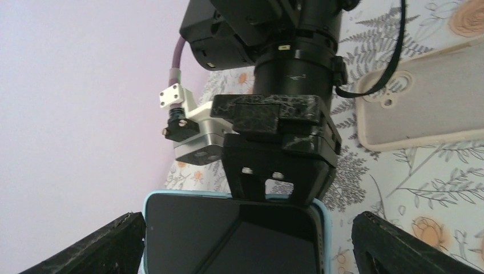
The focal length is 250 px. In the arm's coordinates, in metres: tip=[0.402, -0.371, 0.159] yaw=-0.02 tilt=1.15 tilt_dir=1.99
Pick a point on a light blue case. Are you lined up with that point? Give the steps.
Light blue case: pixel (209, 194)
Where the gripper would land if lowered vertically: (329, 241)
Offset right in the image ≈ -0.068 m
Offset up in the image ≈ 0.036 m
Image right, in the arm's axes = (cos(yaw), sin(yaw)) = (cos(-0.02), sin(-0.02)) = (1.000, -0.020)
Image up, in the arm's axes = (-sin(yaw), cos(yaw)) = (0.020, 1.000)
Move = offset right · image right + offset up · image up = -0.068 · (1.000, -0.020) + 0.036 · (0.020, 1.000) = (-0.067, 0.037) m
New position = tip + move = (0.402, -0.371) + (-0.067, 0.037) = (0.335, -0.334) m
Length of the move = √((-0.067)² + 0.037²) = 0.077 m
Lined up (within 0.02 m)? 0.077 ≥ 0.02, so no
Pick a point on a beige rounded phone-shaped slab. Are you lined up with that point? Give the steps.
Beige rounded phone-shaped slab: pixel (424, 111)
Where the gripper would land if lowered vertically: (329, 241)
Offset right in the image ≈ 0.060 m
Offset up in the image ≈ 0.097 m
Image right, in the arm's axes = (cos(yaw), sin(yaw)) = (cos(-0.02), sin(-0.02)) = (1.000, -0.020)
Image up, in the arm's axes = (-sin(yaw), cos(yaw)) = (0.020, 1.000)
Move = offset right · image right + offset up · image up = 0.060 · (1.000, -0.020) + 0.097 · (0.020, 1.000) = (0.062, 0.096) m
New position = tip + move = (0.402, -0.371) + (0.062, 0.096) = (0.464, -0.275) m
Length of the move = √(0.062² + 0.096²) = 0.114 m
Lined up (within 0.02 m)? 0.114 ≥ 0.02, so no
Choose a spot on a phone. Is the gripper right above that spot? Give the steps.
Phone: pixel (216, 234)
Where the gripper would land if lowered vertically: (329, 241)
Offset right in the image ≈ -0.067 m
Offset up in the image ≈ 0.010 m
Image right, in the arm's axes = (cos(yaw), sin(yaw)) = (cos(-0.02), sin(-0.02)) = (1.000, -0.020)
Image up, in the arm's axes = (-sin(yaw), cos(yaw)) = (0.020, 1.000)
Move = offset right · image right + offset up · image up = -0.067 · (1.000, -0.020) + 0.010 · (0.020, 1.000) = (-0.067, 0.011) m
New position = tip + move = (0.402, -0.371) + (-0.067, 0.011) = (0.335, -0.360) m
Length of the move = √((-0.067)² + 0.011²) = 0.068 m
Lined up (within 0.02 m)? 0.068 ≥ 0.02, so no
